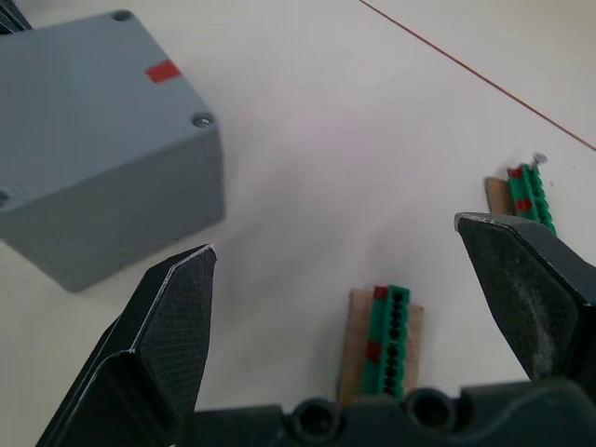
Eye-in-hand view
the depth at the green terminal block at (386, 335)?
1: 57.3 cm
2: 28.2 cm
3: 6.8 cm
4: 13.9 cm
4
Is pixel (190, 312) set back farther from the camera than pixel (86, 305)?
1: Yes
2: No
2
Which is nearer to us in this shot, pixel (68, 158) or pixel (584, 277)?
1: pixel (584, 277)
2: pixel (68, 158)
1
